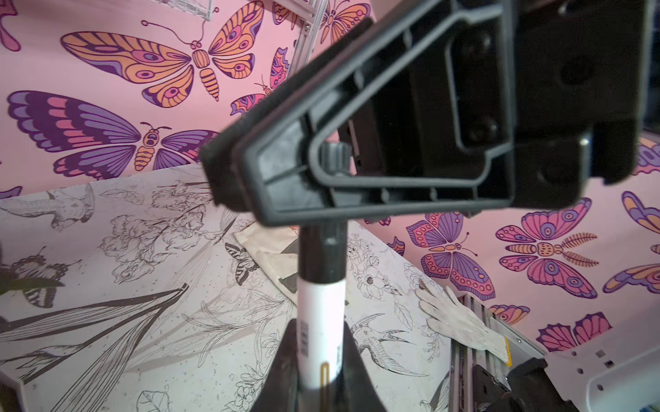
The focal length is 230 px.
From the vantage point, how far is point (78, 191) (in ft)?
1.33

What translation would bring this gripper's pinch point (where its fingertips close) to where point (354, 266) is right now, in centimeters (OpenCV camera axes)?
(8.8, 9.3, 44.8)

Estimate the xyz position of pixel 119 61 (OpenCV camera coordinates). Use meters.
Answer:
(-0.327, -0.217, 0.385)

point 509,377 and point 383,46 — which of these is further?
point 509,377

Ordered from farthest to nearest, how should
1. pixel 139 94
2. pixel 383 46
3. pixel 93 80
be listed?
pixel 139 94
pixel 93 80
pixel 383 46

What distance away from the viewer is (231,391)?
0.28 metres

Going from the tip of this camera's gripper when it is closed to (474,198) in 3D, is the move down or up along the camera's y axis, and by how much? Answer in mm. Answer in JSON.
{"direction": "up", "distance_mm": 52}

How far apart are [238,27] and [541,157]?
0.61m

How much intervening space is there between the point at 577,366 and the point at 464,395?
0.637 feet

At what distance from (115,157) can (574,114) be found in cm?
60.8

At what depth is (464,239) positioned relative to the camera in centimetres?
60.5

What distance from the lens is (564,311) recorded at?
53.6 cm

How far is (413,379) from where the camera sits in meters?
0.39

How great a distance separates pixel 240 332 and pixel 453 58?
38.1 cm

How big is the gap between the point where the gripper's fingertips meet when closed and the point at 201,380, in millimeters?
279

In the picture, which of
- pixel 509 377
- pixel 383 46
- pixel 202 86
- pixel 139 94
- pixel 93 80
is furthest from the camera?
pixel 202 86

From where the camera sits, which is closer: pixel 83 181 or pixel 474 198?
pixel 474 198

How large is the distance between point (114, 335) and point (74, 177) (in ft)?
1.00

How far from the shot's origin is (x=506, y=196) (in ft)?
0.24

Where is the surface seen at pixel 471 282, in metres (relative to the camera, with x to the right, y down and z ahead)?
(0.419, 0.205, 0.626)

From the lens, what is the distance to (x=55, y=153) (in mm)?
378

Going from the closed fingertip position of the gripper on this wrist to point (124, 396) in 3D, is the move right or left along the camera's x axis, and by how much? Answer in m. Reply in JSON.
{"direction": "left", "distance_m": 0.203}

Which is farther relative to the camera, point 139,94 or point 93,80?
point 139,94

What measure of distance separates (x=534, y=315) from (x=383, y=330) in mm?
432

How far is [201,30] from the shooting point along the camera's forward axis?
0.46 metres

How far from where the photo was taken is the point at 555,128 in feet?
0.21

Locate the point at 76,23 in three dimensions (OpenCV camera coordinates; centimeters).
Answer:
(-33.8, -23.4, 32.5)
